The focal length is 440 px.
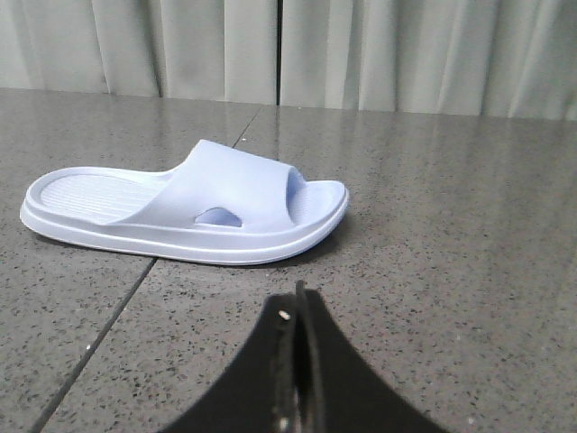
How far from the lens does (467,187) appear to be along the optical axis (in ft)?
1.419

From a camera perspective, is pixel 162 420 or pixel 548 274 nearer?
pixel 162 420

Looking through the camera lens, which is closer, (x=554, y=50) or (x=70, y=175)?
(x=70, y=175)

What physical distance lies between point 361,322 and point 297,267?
0.208 feet

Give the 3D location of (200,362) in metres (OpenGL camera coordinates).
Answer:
(-0.041, -0.076, -0.217)

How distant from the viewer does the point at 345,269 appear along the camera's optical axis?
294mm

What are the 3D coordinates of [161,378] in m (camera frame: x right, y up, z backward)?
(-0.057, -0.080, -0.207)

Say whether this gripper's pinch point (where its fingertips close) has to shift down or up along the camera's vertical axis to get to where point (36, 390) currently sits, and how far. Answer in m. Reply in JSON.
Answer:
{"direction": "down", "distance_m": 0.050}

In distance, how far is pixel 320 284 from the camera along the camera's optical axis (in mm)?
277

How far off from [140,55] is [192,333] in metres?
0.611

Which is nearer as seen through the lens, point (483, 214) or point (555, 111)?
point (483, 214)

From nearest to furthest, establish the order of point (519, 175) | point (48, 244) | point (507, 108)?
1. point (48, 244)
2. point (519, 175)
3. point (507, 108)

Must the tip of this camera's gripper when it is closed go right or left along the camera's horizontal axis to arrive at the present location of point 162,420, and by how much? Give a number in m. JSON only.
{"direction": "left", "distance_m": 0.054}

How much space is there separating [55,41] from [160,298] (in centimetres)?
64.7

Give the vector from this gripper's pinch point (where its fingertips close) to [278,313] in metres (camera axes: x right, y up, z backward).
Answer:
(-0.005, 0.008, 0.017)

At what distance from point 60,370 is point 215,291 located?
0.089 m

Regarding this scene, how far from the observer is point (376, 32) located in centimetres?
65.5

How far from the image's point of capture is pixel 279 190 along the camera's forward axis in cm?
30.3

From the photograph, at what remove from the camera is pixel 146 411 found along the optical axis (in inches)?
7.53

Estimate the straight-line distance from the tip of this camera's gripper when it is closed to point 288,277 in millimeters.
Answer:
168

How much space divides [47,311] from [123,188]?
0.390ft

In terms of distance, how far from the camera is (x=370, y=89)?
697 mm

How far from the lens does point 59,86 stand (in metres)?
0.767

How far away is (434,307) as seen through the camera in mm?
261

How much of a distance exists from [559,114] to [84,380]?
0.742 metres

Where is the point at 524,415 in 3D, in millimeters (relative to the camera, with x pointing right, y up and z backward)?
(104, -91, -196)

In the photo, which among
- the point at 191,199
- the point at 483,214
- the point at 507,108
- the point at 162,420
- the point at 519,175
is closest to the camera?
the point at 162,420
